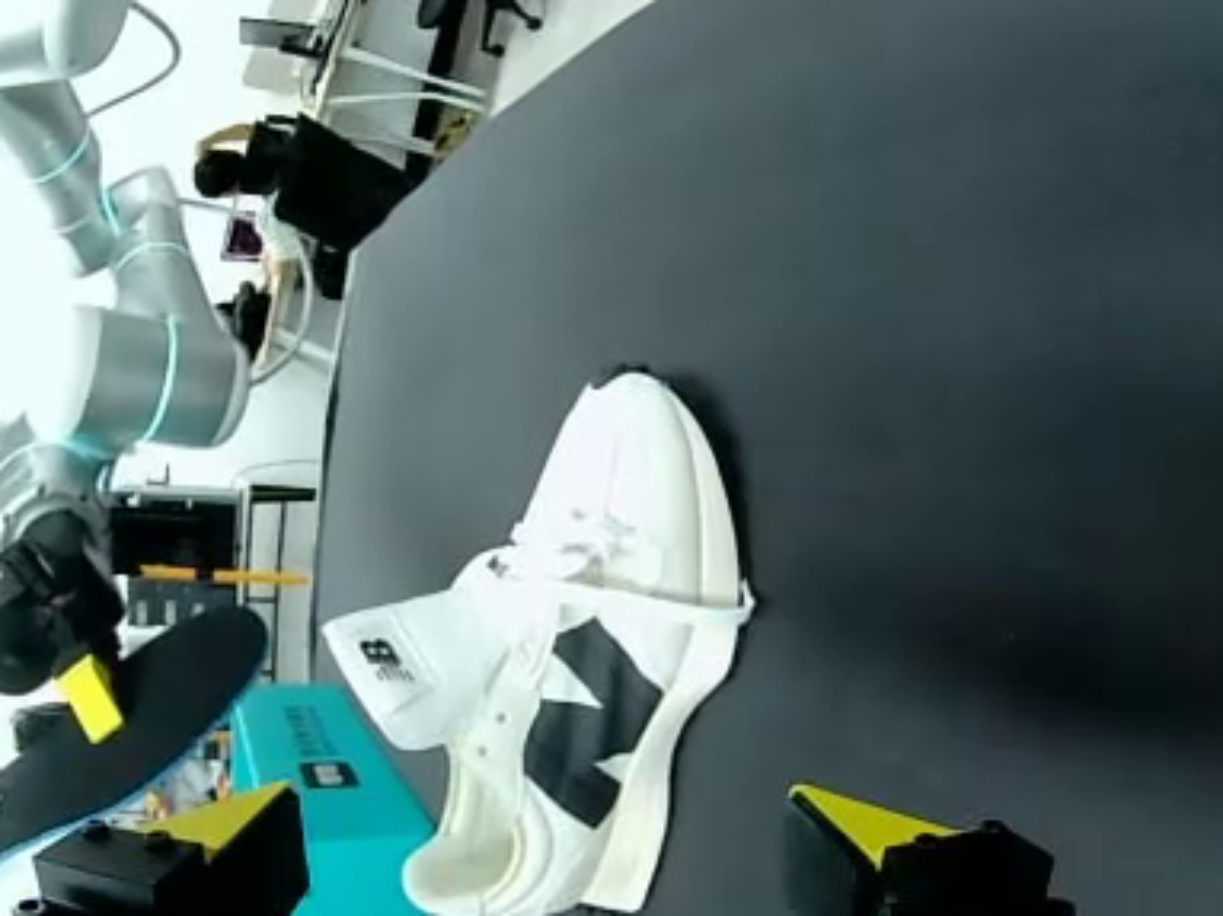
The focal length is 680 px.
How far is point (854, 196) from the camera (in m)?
0.243
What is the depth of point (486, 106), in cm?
259.6
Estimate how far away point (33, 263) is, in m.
2.346
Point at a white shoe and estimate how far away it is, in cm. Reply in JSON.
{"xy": [563, 668], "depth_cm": 28.9}
